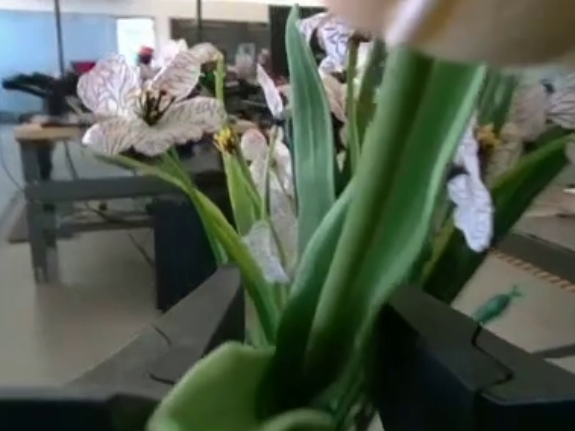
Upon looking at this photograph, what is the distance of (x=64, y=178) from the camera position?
262.6cm

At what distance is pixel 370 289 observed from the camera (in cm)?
8.9

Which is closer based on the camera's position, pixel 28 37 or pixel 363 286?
pixel 363 286

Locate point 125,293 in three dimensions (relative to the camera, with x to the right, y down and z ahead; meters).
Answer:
(-0.853, 0.409, 2.536)

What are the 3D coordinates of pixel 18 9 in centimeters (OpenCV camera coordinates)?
(-242.2, -185.2, 419.1)

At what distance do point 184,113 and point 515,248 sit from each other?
3.573 m

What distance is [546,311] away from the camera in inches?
98.55

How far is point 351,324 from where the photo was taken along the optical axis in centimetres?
9.0

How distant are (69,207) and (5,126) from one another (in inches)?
99.59

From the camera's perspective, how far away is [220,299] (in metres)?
0.084

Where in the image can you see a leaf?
[223, 407]

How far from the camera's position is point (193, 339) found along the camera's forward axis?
6.9cm

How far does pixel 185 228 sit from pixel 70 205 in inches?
30.06

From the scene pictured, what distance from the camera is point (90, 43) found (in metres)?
4.076

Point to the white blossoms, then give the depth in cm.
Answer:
(147, 90), 12.1 cm

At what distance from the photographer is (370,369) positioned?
3.77 inches

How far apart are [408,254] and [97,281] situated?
2818 millimetres

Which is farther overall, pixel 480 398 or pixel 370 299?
pixel 370 299

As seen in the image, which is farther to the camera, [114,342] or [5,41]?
[5,41]
